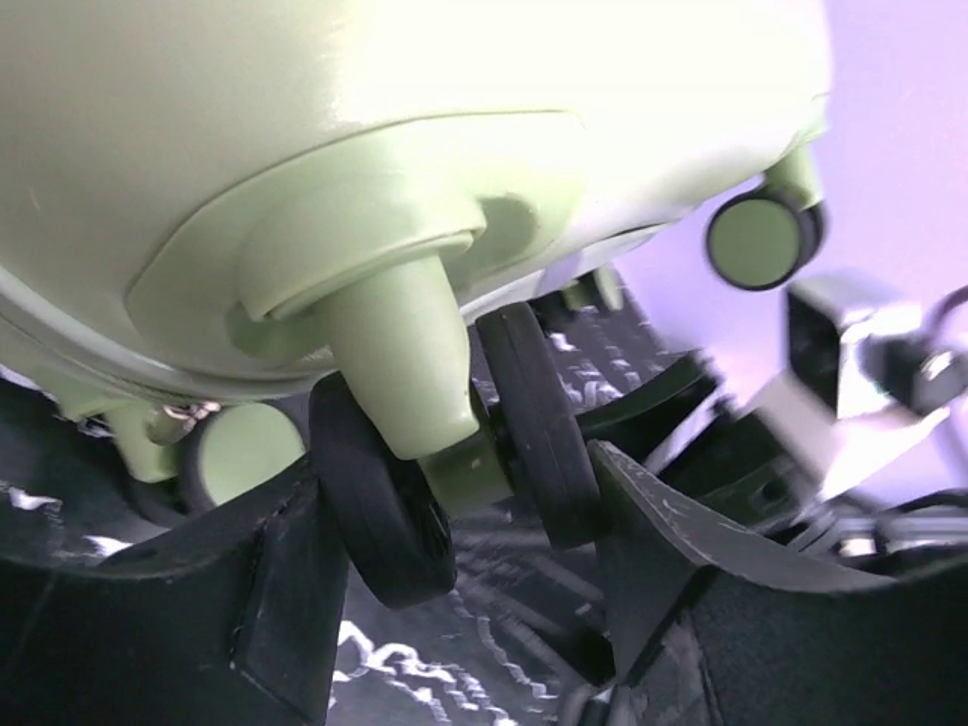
> Along whichever side is longest, how long is the caster wheel at x=395, y=528?
about 45 millimeters
> Let me know whether the caster wheel at x=395, y=528 exceeds 40 millimeters in width. Return a boolean.
false
> The caster wheel at x=395, y=528 and the small wheel at x=247, y=442: which of them is farther from the lens?
the small wheel
